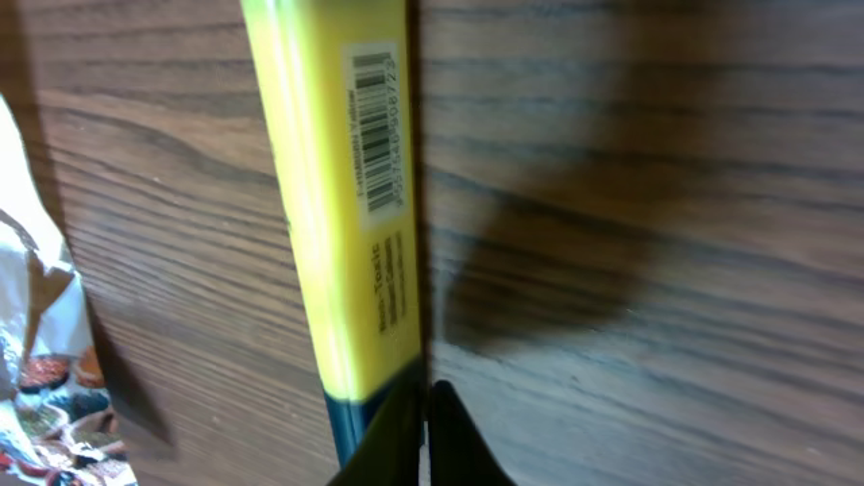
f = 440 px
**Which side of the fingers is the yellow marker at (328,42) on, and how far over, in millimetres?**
left: 15 mm

